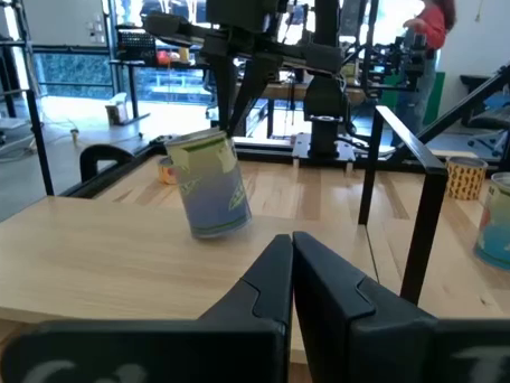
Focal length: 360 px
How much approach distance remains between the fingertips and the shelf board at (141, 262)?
0.194m.
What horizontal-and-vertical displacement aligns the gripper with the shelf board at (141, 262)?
Left by 0.117m, down by 0.126m.
